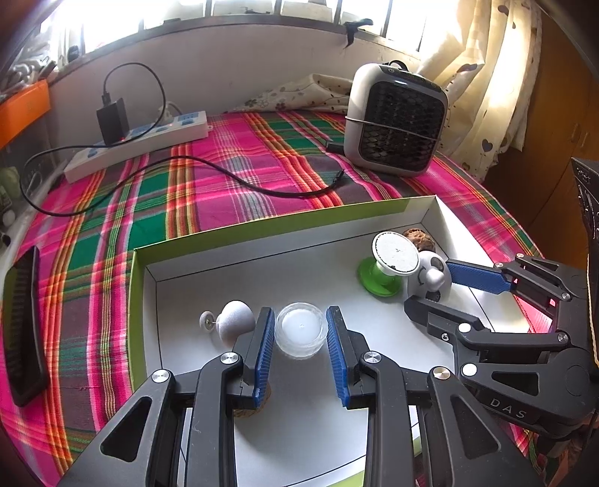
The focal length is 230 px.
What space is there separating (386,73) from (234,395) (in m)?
0.276

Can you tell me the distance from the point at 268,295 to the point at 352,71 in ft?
1.794

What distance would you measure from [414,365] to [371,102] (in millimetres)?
237

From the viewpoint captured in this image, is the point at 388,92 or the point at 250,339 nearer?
the point at 250,339

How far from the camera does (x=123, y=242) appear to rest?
6.09 inches

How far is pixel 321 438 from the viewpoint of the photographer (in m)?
0.091

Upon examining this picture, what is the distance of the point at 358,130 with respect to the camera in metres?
0.219

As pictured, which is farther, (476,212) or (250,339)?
(476,212)

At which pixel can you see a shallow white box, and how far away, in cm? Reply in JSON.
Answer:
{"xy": [210, 255], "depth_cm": 13.9}

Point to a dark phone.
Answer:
(23, 330)

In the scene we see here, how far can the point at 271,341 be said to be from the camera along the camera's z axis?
0.103 meters

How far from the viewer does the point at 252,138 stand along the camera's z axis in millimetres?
293

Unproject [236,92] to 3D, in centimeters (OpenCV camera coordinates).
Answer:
(-12.7, -33.0, 37.2)

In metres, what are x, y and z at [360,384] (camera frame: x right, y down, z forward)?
(0.021, 0.045, 0.069)

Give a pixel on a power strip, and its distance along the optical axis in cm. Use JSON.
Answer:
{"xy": [139, 144], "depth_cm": 24.3}

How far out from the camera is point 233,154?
0.824ft

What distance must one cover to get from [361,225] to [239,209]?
0.329 feet

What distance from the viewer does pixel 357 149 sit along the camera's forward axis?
23.4cm

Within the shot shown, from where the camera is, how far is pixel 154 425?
42 millimetres

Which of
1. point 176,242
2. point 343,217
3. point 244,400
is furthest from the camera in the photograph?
point 343,217
